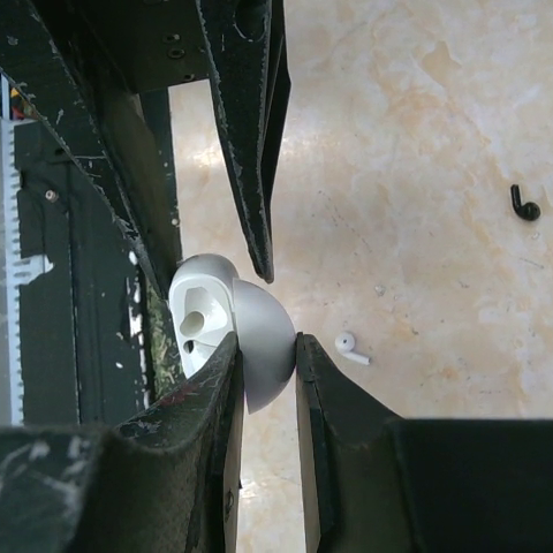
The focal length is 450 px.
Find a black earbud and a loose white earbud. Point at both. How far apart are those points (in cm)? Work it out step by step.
Black earbud: pixel (527, 209), depth ≈ 35.2 cm
Loose white earbud: pixel (350, 348), depth ≈ 36.2 cm
Difference across the image ≈ 17.6 cm
Depth difference = 36.2 - 35.2 = 1.0 cm
Distance = sqrt(difference across the image^2 + depth difference^2) = sqrt(17.6^2 + 1.0^2) = 17.6 cm
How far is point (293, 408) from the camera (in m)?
0.37
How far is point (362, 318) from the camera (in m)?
0.37
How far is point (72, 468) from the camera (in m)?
0.04
